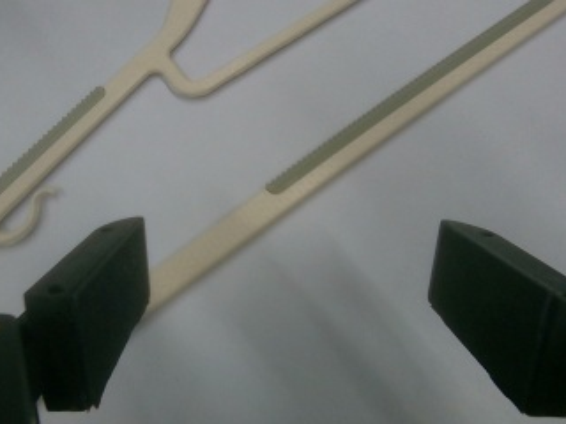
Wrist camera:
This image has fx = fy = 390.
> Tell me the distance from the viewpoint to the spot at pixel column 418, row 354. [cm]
around 12.8 centimetres
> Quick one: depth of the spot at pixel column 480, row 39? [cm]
around 16.2 centimetres
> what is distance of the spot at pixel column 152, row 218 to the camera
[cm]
around 13.6 centimetres
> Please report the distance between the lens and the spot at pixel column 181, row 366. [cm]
around 12.3 centimetres
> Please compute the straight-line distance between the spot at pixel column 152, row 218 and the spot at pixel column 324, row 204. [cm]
around 6.2 centimetres
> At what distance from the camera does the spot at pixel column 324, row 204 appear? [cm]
around 14.0 centimetres
